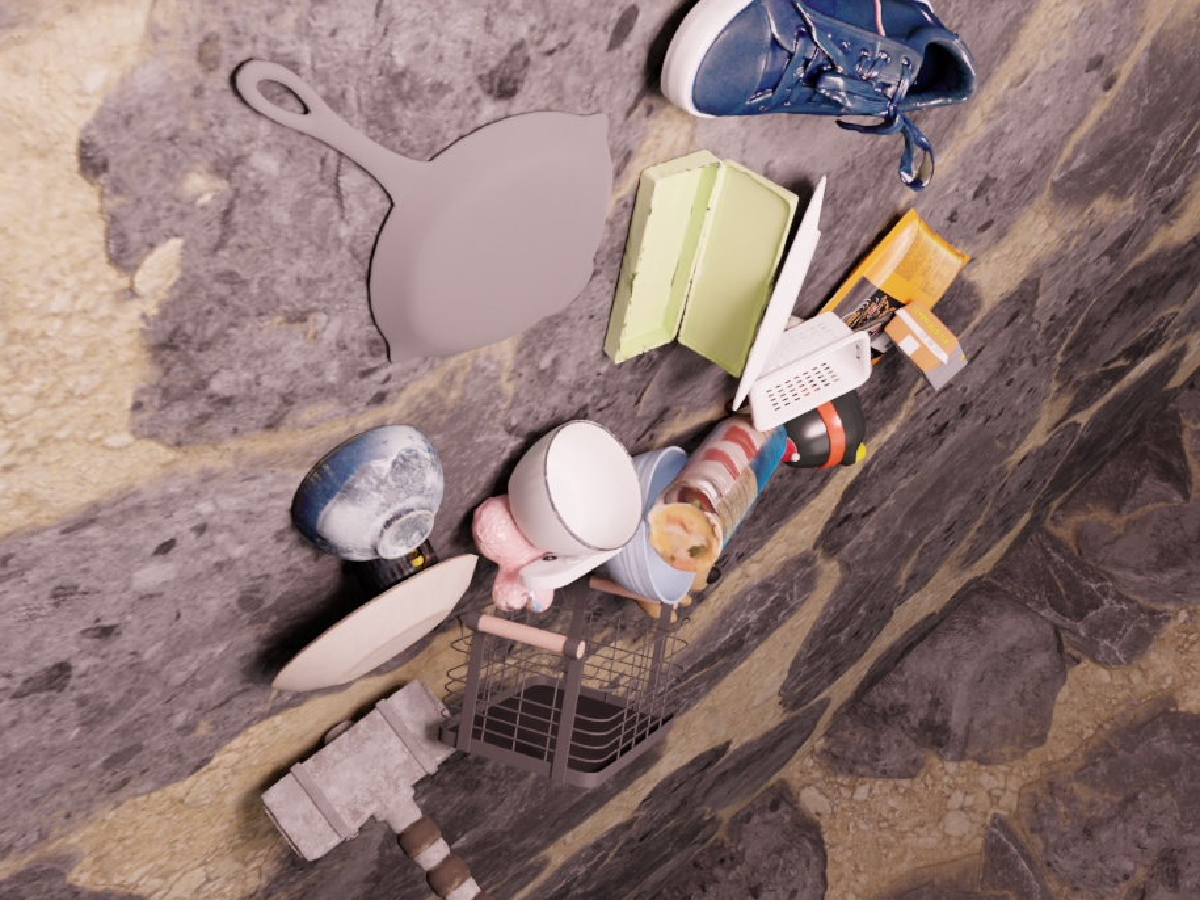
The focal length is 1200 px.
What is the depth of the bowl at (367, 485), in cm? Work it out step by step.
Edge pixels: (293, 498), (443, 498)
True size ≈ 10.9 cm
Size in the image = 443 - 293 = 150 px
Depth = focal length × true size / size in the image = 1200 × 10.9 / 150 = 87.2 cm
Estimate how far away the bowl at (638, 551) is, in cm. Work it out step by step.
Edge pixels: (680, 446), (641, 596)
True size ≈ 14.9 cm
Size in the image = √((680 - 641)² + (596 - 446)²) = 155 px
Depth = focal length × true size / size in the image = 1200 × 14.9 / 155 = 115.4 cm
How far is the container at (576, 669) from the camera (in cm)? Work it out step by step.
Edge pixels: (447, 683), (673, 681)
True size ≈ 21.4 cm
Size in the image = √((673 - 447)² + (683 - 681)²) = 226 px
Depth = focal length × true size / size in the image = 1200 × 21.4 / 226 = 113.6 cm
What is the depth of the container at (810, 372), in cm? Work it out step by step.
Edge pixels: (747, 397), (870, 338)
True size ≈ 13.2 cm
Size in the image = √((870 - 747)² + (397 - 338)²) = 136 px
Depth = focal length × true size / size in the image = 1200 × 13.2 / 136 = 116.5 cm
